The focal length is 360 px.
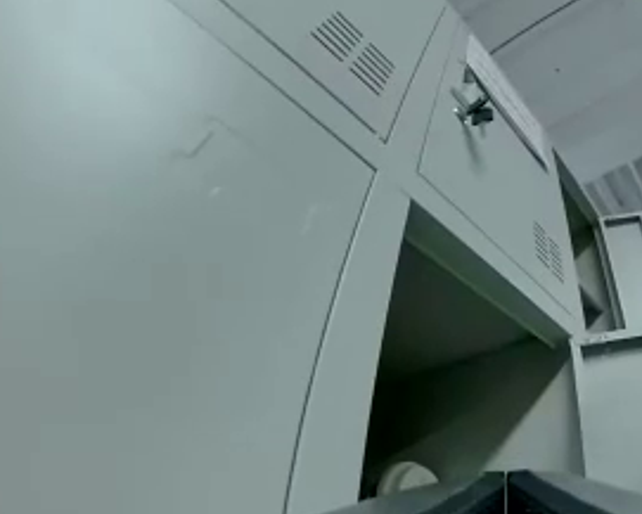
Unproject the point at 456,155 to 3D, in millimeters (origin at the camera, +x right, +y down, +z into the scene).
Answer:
(113, -94, 303)

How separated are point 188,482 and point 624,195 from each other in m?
5.25

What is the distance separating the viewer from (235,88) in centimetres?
18.9

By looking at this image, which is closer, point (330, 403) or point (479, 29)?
point (330, 403)

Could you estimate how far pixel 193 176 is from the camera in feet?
0.52

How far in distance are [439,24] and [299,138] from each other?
1.209 ft

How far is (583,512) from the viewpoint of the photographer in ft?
0.18

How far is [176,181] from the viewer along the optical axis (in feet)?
0.50

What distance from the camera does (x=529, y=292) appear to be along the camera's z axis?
284mm

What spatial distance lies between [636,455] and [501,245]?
242 mm

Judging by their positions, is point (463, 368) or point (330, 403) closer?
point (330, 403)

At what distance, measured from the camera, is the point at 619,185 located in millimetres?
3460

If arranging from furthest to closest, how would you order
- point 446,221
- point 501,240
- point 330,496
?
point 501,240 > point 446,221 > point 330,496

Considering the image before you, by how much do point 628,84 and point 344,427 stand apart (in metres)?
1.91

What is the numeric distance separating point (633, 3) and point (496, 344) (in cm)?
163.5

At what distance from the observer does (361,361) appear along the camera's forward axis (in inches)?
6.39

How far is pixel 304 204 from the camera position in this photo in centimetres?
18.4

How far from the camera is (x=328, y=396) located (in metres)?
0.15

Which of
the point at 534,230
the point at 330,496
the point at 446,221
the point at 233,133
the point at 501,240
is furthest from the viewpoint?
the point at 534,230

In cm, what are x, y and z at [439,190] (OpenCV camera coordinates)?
(8.5, -5.2, 26.1)

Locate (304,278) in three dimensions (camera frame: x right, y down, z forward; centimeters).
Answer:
(-0.7, 0.9, 16.6)

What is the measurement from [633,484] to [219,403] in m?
0.34

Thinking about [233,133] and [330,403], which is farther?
[233,133]
